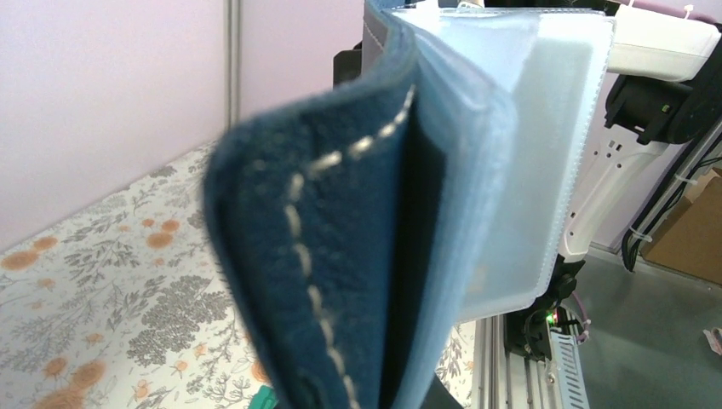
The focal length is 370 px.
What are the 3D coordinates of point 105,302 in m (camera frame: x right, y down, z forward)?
(-0.356, 0.137, 0.505)

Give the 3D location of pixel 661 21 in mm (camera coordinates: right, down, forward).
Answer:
(277, -168, 339)

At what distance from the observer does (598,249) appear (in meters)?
0.848

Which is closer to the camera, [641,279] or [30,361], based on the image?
[30,361]

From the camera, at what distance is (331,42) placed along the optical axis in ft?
2.698

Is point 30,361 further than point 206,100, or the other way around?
point 206,100

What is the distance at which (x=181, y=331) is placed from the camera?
492mm

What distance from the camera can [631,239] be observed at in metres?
0.818

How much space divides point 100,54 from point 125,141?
163mm

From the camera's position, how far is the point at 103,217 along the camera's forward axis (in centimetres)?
63.7

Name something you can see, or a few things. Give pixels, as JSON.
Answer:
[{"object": "floppy clear sleeves", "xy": [545, 153]}]

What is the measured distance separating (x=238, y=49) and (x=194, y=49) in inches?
5.06

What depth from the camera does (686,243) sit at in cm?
79.6

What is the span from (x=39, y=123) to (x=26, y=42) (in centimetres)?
11.2

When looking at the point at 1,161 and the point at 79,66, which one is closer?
the point at 1,161

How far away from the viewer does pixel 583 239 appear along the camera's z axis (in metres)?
0.517

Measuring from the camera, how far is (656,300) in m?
0.739

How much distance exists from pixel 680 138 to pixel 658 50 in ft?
0.393
